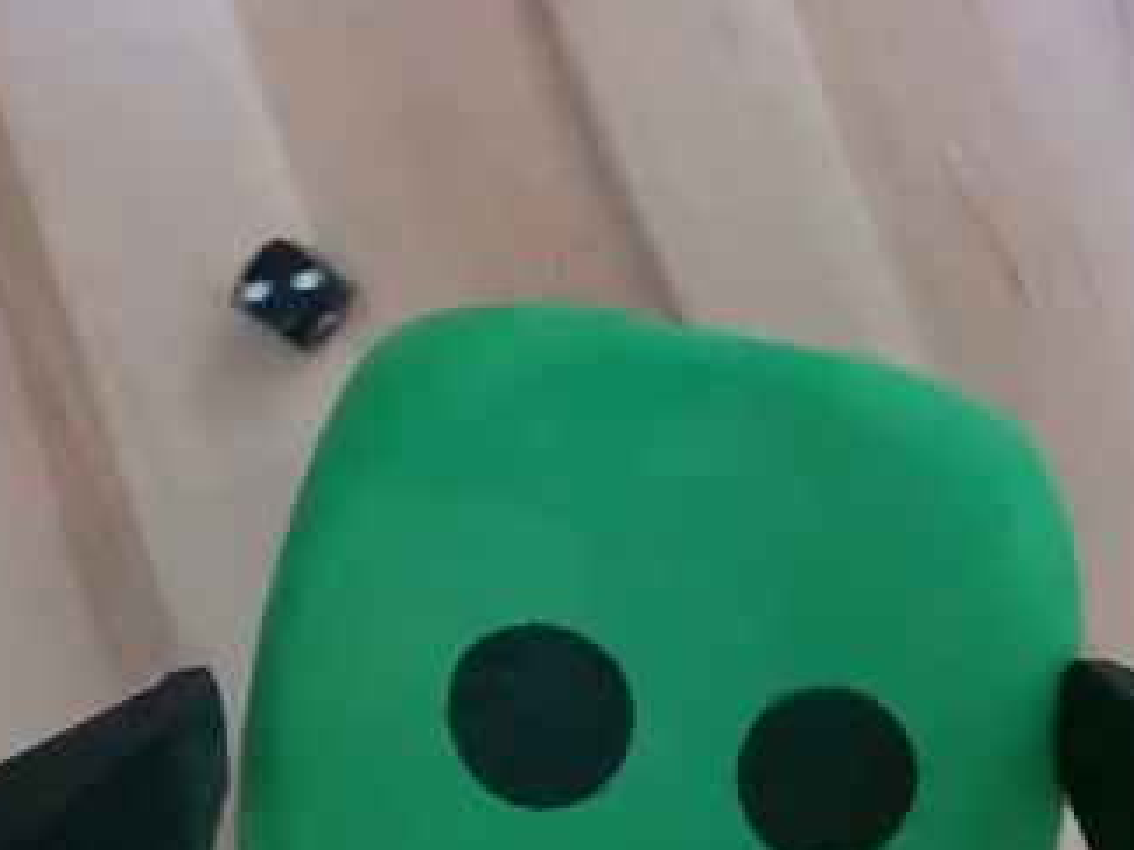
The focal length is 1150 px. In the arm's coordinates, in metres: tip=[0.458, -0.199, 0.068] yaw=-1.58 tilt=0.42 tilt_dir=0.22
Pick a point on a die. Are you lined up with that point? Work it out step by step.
Die: pixel (656, 757)
Spot straight below the gripper: (676, 737)
Gap right in the picture: about -0.002 m
Gap up in the picture: about -0.001 m
Picture right, in the arm's axes = (cos(yaw), sin(yaw)) = (cos(-1.58), sin(-1.58)) = (-0.009, -1.000)
Picture up, in the arm's axes = (-sin(yaw), cos(yaw)) = (1.000, -0.009)
Move = gap right * picture right + gap up * picture up = -0.002 * (-0.009, -1.000) + (-0.001) * (1.000, -0.009) = (-0.001, 0.002) m
Goal = tip + move = (0.458, -0.199) + (-0.001, 0.002) = (0.457, -0.197) m
Distance to move = sqrt((-0.001)^2 + 0.002^2) = 0.002 m
Lined up (within 0.02 m)? 0.002 < 0.02, so yes
